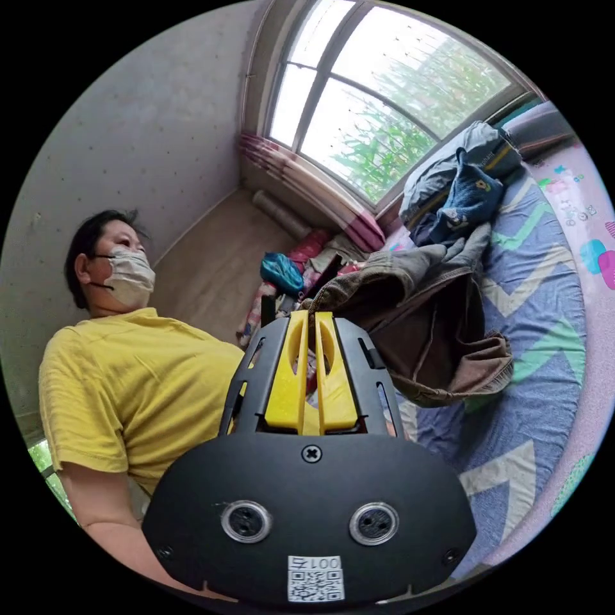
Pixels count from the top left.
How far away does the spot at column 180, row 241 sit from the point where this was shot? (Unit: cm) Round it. The camera is 203 cm from the spot at column 180, row 241.
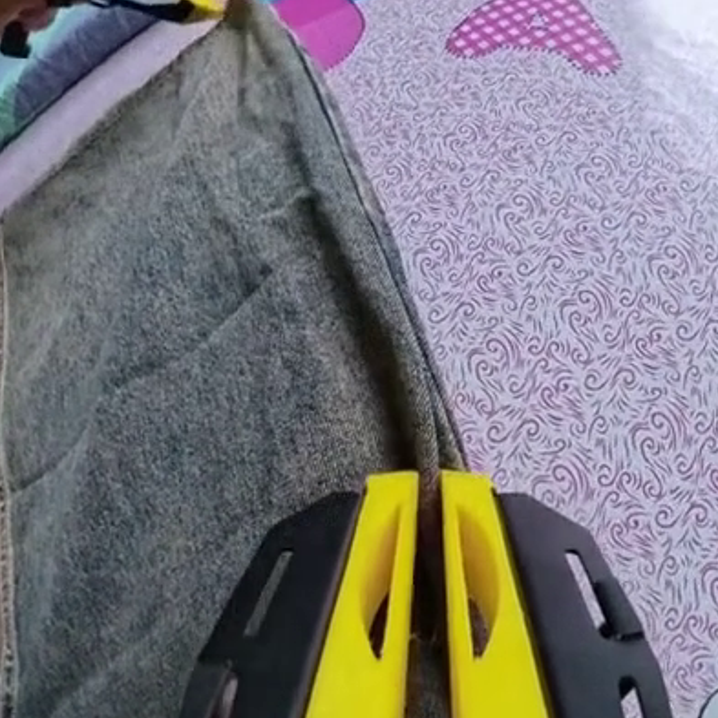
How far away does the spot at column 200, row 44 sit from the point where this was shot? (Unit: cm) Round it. The camera is 31 cm from the spot at column 200, row 44.
